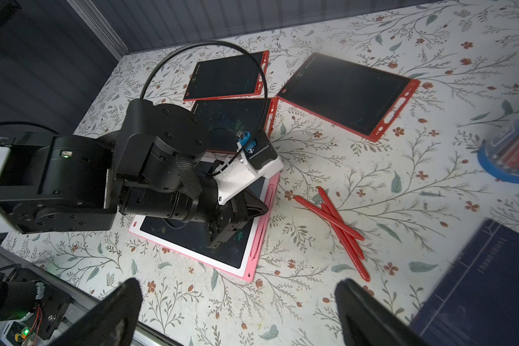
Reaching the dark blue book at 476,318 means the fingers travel 25.1 centimeters right, 13.7 centimeters down and 6.9 centimeters forward.
